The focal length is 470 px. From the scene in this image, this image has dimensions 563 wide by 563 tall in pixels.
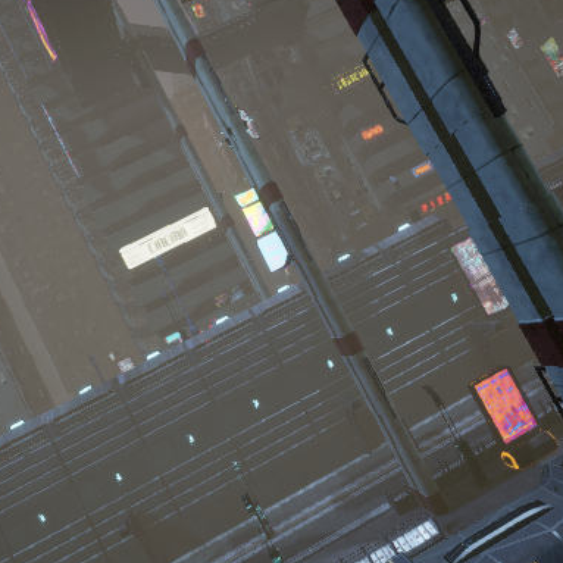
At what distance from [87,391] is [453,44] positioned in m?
33.7

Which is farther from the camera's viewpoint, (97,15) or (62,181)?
(62,181)

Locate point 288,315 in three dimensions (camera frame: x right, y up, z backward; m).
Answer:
(0.40, -2.82, -38.72)

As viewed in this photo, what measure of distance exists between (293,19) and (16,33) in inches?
1178

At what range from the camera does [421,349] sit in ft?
128

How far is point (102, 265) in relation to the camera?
1988 inches

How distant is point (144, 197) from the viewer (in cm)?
4833

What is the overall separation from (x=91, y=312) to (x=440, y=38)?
69252mm

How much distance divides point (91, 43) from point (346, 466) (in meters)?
41.4

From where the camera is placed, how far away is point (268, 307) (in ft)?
124

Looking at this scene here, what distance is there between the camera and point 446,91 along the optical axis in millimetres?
10313

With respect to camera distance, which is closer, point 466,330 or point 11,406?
point 466,330

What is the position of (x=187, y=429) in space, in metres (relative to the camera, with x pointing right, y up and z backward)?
(-7.31, -11.39, -34.99)

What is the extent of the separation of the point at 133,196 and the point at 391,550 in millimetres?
39411

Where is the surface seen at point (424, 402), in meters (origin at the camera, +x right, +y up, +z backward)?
(11.02, -9.62, -38.65)

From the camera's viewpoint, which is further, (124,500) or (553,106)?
(553,106)

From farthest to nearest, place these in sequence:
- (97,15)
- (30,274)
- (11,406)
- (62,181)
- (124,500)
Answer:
(30,274), (62,181), (11,406), (97,15), (124,500)

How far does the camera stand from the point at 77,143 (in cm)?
4786

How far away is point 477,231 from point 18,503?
3576 cm

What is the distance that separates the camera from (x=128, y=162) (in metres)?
49.9

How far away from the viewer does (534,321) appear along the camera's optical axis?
11189 mm

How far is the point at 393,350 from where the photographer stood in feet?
127

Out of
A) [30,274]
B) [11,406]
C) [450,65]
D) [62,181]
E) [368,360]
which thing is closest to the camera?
[450,65]
